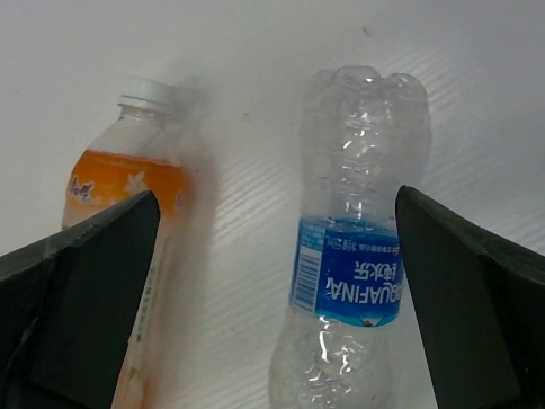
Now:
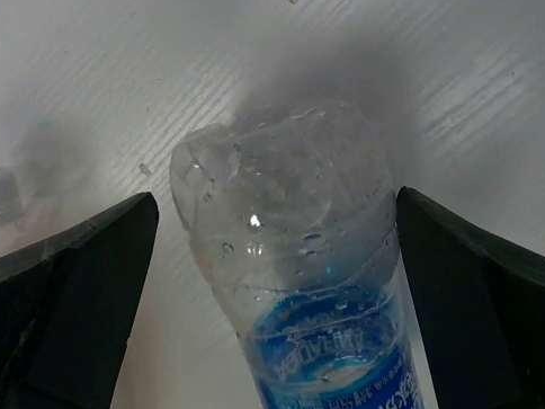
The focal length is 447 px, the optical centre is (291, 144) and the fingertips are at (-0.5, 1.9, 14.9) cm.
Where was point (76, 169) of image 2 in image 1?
[201, 110]
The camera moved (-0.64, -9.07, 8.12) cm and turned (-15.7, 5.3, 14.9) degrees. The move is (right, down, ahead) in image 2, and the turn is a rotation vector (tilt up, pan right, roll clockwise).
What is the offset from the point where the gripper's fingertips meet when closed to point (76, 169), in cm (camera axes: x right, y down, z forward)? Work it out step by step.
Match in image 1: (201, 110)
Lens distortion: small
With the camera's turn undone = (201, 110) rotated by (15.7, -5.3, -14.9) degrees = (128, 13)
Disparity in y = 13 − 169 = -156 px
Pixels from centre = 13 − 144 = -131 px
Depth = (focal length × move down − pixels from centre × move ahead) ÷ disparity = (447 × (-9.07) − (-131) × 8.12) ÷ (-156) = (-4054.29 − (-1063.72)) ÷ (-156) = -2990.57 ÷ (-156) = 19.2 cm
Right of the camera = (x − centre x) × depth ÷ focal length = (76 − 291) × 19.2 ÷ 447 = -9.2 cm
Down from the camera = (y − centre y) × depth ÷ focal length = (169 − 144) × 19.2 ÷ 447 = 1.1 cm
Offset = (right, down, depth) − fingertips = (-9.2, 1.1, 19.2) − (-0.5, 1.9, 14.9) = (-8.7, -0.8, 4.3) cm
Between the fingers? no
